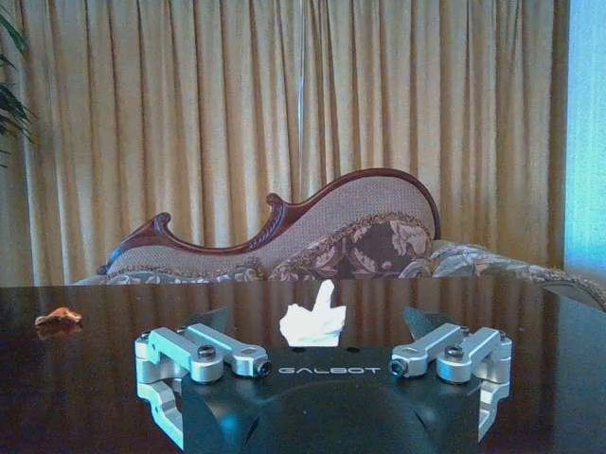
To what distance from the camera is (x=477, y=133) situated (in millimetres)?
2335

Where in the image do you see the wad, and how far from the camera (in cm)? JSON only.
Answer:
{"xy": [314, 323], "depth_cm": 36.6}

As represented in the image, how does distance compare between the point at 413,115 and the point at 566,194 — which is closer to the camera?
the point at 566,194

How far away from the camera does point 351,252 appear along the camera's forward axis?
1.55 metres

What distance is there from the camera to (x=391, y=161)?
7.721ft

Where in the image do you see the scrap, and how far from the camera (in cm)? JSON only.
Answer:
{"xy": [57, 319], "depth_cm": 47.3}

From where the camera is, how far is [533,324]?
0.42 m

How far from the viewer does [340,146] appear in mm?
2330

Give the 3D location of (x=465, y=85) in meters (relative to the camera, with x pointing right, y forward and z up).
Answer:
(1.034, 2.291, 0.896)

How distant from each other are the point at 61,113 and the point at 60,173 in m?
0.37

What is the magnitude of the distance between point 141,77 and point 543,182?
102.42 inches

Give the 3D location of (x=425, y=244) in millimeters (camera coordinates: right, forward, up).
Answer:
(529, 1551, -64)

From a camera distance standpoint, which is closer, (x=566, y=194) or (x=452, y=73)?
(x=566, y=194)

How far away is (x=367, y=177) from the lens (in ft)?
5.90

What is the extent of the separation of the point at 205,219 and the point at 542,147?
216.1 cm

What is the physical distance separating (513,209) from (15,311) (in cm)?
256.2

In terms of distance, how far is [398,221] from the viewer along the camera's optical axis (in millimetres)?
1558

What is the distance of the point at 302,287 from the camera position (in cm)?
60.2
